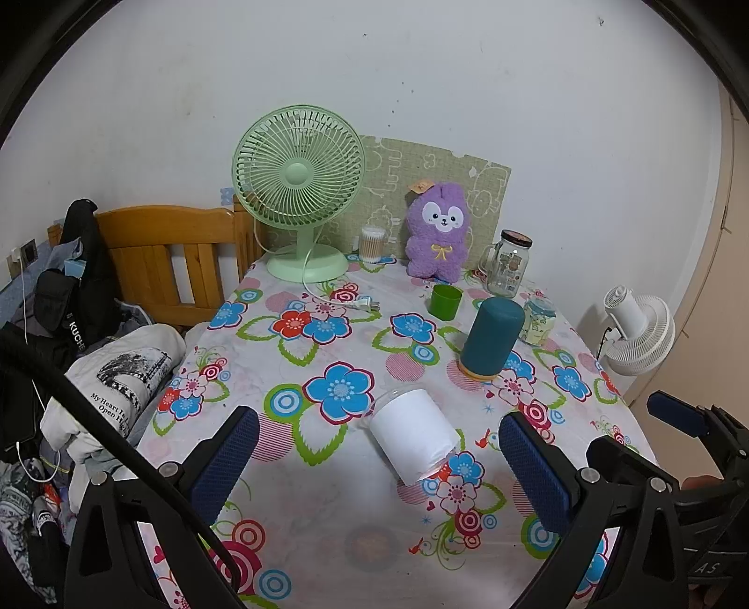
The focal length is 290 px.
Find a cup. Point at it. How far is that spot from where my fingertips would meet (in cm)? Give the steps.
Where the fingertips would meet: pixel (376, 402), depth ≈ 13.1 cm
Cup: pixel (445, 297), depth ≈ 50.6 cm
Ahead = object depth − fingertip depth = 50.6 − 13.1 = 37.5 cm
Right of the fingertips ≈ 12.3 cm
Down from the fingertips ≈ -8.9 cm
Total distance = √(ahead² + right² + down²) = √(37.5² + 12.3² + (-8.9)²) = 40.5 cm
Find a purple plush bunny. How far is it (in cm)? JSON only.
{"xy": [438, 216], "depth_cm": 56.3}
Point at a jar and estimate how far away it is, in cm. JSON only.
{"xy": [510, 256], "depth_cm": 55.1}
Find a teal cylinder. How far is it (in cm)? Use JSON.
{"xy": [497, 324], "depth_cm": 32.8}
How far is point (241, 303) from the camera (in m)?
0.454
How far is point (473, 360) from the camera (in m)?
0.366
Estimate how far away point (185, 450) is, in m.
0.229
